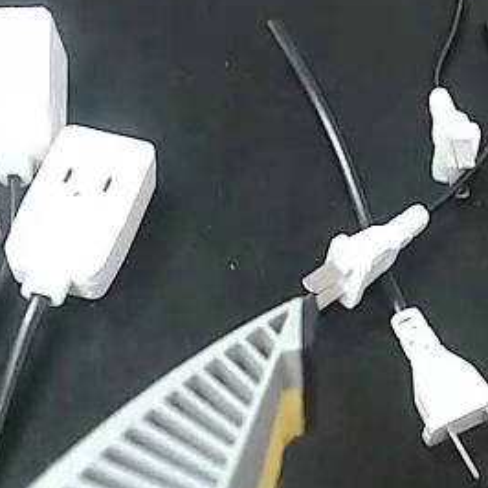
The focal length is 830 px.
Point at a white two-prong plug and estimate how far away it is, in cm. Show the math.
Position in the image: (455, 400)
Edge pixels: (416, 400), (485, 381)
Size in the image = √((485 - 416)² + (400 - 381)²) = 72 px
Real size ≈ 2.0 cm
Depth = focal length · real size / size in the image = 830 · 2.0 / 72 = 23.1 cm
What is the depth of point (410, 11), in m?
0.34
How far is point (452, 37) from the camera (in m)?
0.33
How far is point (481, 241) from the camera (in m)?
0.28
